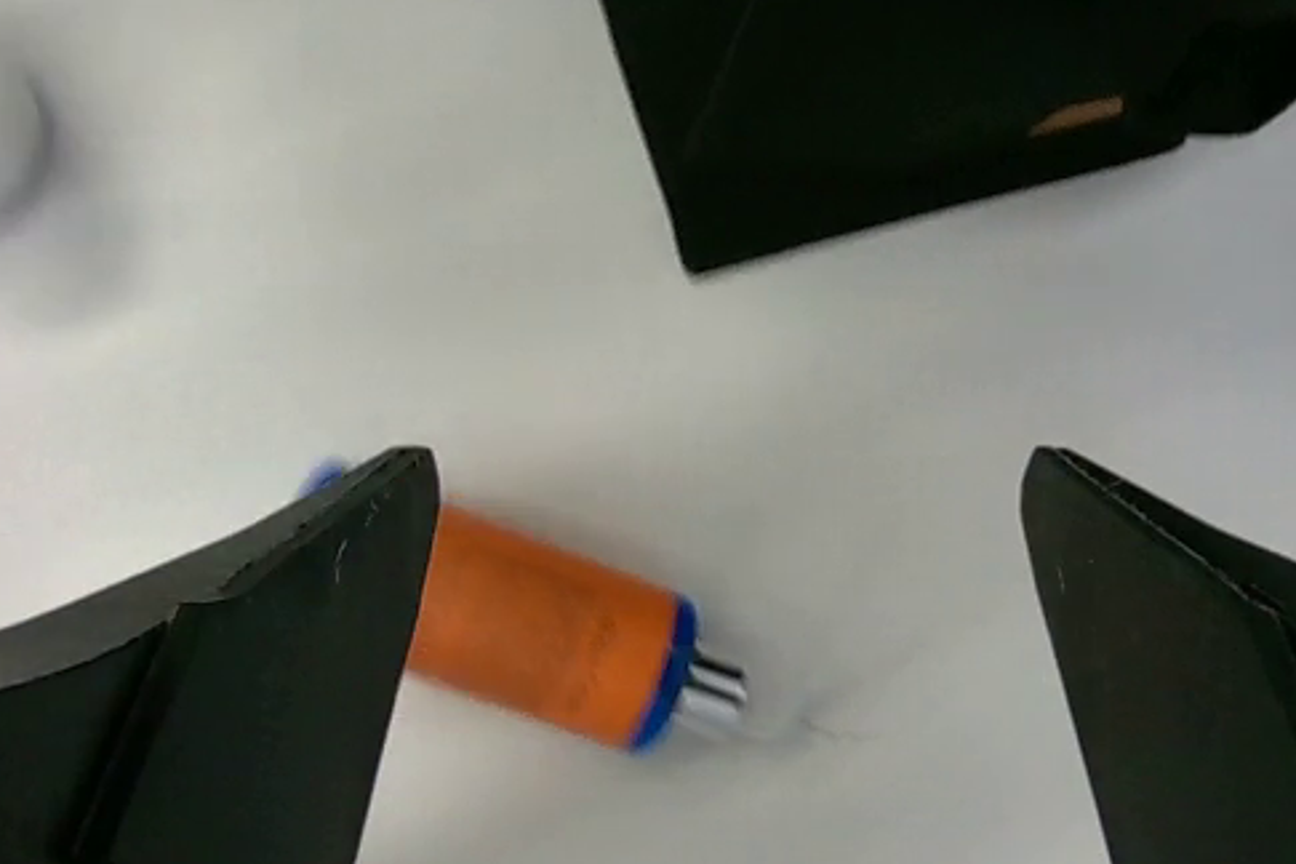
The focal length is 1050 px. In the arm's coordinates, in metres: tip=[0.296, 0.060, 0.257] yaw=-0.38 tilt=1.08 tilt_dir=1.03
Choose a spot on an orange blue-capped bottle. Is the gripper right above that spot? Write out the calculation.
Orange blue-capped bottle: at (542, 633)
Where the gripper would land: (531, 515)
Gap right in the image ≈ -0.001 m
Gap up in the image ≈ -0.037 m
Image right, in the arm's axes = (cos(yaw), sin(yaw)) = (cos(-0.38), sin(-0.38)) = (0.929, -0.371)
Image up, in the arm's axes = (-sin(yaw), cos(yaw)) = (0.371, 0.929)
Move = gap right × image right + gap up × image up = -0.001 × (0.929, -0.371) + (-0.037) × (0.371, 0.929) = (-0.015, -0.034) m
Goal = tip + move = (0.296, 0.060) + (-0.015, -0.034) = (0.281, 0.026) m
Length of the move = √((-0.015)² + (-0.034)²) = 0.037 m
Lined up (within 0.02 m)? 0.037 ≥ 0.02, so no
